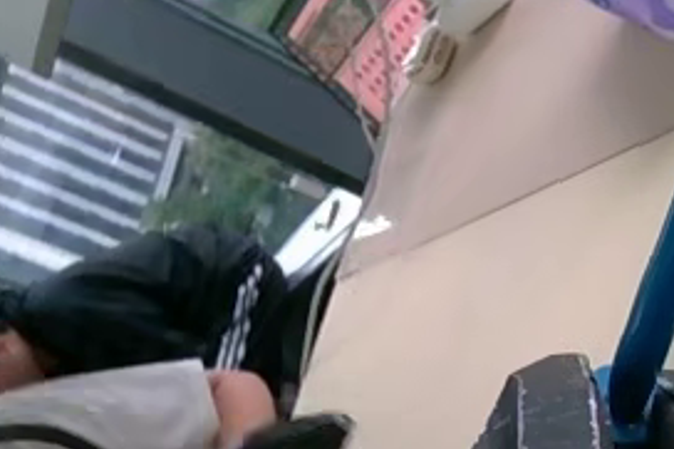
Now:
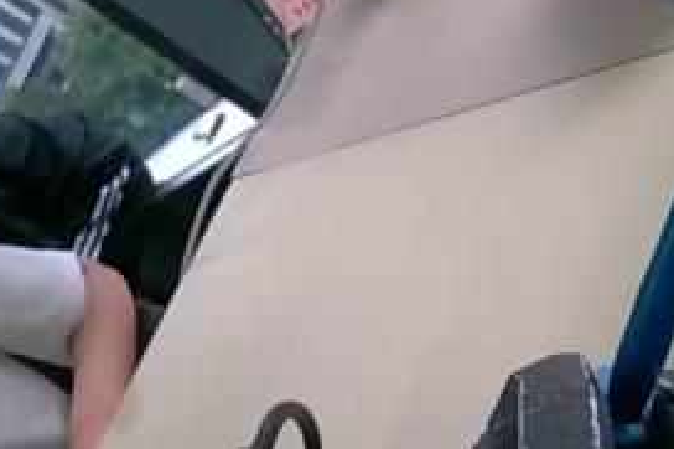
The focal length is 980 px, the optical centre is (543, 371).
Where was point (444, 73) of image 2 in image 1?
[509, 157]
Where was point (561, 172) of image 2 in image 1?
[621, 250]
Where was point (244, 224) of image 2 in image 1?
[351, 322]
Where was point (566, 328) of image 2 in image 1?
hidden
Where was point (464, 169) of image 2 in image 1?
[535, 254]
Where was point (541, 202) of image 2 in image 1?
[605, 282]
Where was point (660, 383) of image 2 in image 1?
on the gripper
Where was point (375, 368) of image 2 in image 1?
out of view
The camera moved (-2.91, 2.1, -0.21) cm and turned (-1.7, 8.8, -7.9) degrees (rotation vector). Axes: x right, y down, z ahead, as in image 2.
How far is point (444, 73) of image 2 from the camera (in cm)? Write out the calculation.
Match in image 1: (509, 157)
Lens distortion: small
With the camera's turn undone = (509, 157) rotated by (1.7, -8.8, 7.9) degrees = (389, 110)
Shift in x = 389 - 444 = -55 px
Pixels from centre = 389 - 543 = -154 px
Depth = (focal length * move right - pixels from centre * move ahead) / shift = (980 * (-2.91) - (-154) * (-0.21)) / (-55) = (-2851.8 - 32.34) / (-55) = -2884.14 / (-55) = 52.4 cm
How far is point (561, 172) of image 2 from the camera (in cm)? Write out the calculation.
Match in image 1: (621, 250)
Lens distortion: small
With the camera's turn undone = (621, 250) rotated by (1.7, -8.8, 7.9) degrees = (489, 222)
Shift in x = 489 - 561 = -72 px
Pixels from centre = 489 - 543 = -54 px
Depth = (focal length * move right - pixels from centre * move ahead) / shift = (980 * (-2.91) - (-54) * (-0.21)) / (-72) = (-2851.8 - 11.34) / (-72) = -2863.14 / (-72) = 39.8 cm
